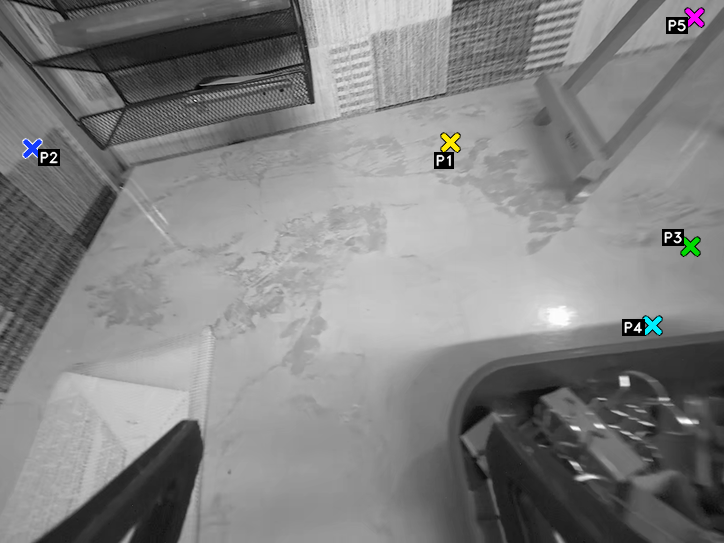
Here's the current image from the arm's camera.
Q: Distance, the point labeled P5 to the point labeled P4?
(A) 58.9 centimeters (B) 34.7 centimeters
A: A
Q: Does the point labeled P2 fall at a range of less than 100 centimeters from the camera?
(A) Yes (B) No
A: A
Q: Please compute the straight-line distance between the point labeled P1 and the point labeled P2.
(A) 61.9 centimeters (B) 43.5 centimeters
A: A
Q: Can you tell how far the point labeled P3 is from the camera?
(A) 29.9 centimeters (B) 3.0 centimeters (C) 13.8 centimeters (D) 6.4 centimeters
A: A
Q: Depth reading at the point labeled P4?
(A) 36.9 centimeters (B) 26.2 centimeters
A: B
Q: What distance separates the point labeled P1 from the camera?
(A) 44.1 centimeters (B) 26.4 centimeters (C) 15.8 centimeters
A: A
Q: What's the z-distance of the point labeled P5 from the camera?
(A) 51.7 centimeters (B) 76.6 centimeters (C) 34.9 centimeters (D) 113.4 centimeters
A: A
